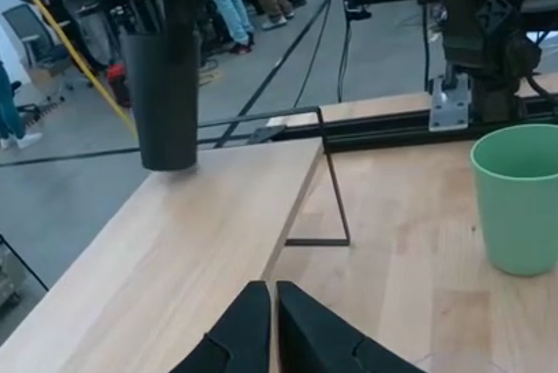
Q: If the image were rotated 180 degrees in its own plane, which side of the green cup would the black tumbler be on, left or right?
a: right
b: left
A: a
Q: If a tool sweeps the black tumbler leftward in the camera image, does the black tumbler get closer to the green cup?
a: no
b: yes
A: a
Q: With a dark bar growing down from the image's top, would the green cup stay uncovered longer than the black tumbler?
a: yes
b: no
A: a
